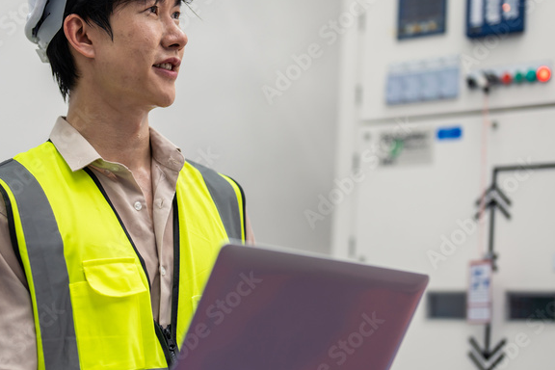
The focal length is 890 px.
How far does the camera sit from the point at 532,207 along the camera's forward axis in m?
2.68

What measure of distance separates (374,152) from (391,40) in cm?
38

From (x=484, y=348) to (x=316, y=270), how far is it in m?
1.83

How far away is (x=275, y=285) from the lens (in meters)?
0.99

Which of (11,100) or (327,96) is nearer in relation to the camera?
(11,100)

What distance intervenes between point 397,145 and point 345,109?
0.80 feet

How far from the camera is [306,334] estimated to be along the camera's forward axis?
1.05 m

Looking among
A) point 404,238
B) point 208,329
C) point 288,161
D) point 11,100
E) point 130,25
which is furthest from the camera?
point 288,161

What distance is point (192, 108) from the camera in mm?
3060

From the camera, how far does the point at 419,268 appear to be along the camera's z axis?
287 cm

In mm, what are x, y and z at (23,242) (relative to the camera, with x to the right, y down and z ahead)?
(-345, 78, 1202)

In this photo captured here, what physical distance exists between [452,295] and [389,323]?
5.69 ft

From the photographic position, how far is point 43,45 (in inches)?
57.4

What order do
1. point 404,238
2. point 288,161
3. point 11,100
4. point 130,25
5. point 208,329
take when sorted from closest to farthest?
1. point 208,329
2. point 130,25
3. point 11,100
4. point 404,238
5. point 288,161

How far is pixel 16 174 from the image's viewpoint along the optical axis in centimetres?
127

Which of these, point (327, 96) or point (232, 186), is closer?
point (232, 186)

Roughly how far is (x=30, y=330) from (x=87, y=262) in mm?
118

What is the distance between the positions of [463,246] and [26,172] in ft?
5.90

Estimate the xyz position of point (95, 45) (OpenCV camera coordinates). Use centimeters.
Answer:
(-28, -22, 138)

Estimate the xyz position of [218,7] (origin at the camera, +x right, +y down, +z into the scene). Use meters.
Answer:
(-0.21, -0.64, 3.20)

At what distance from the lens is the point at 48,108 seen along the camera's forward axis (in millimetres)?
2558

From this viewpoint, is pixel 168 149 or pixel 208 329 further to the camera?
pixel 168 149

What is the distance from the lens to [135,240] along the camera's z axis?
4.32 ft
